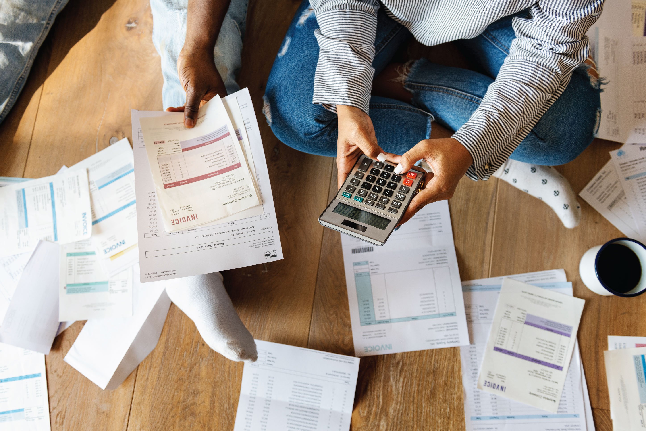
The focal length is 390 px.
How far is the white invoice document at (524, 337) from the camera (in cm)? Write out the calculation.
Edge pixels: (545, 289), (515, 400)
True span ≈ 21.8 cm
Span in pixels = √((545 - 515)² + (400 - 289)²) = 115 px
Depth = focal length · true span / span in pixels = 390 · 21.8 / 115 = 73.9 cm
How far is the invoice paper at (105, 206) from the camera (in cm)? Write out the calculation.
Edge pixels: (97, 152), (133, 264)
True span ≈ 24.0 cm
Span in pixels = √((133 - 97)² + (264 - 152)²) = 118 px
Depth = focal length · true span / span in pixels = 390 · 24.0 / 118 = 79.3 cm
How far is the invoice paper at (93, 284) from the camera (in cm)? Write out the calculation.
Edge pixels: (89, 239), (89, 319)
True span ≈ 15.8 cm
Span in pixels = 319 - 239 = 80 px
Depth = focal length · true span / span in pixels = 390 · 15.8 / 80 = 77.0 cm
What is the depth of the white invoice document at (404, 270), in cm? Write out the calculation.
Edge pixels: (425, 205), (443, 347)
True span ≈ 28.0 cm
Span in pixels = √((443 - 425)² + (347 - 205)²) = 143 px
Depth = focal length · true span / span in pixels = 390 · 28.0 / 143 = 76.4 cm
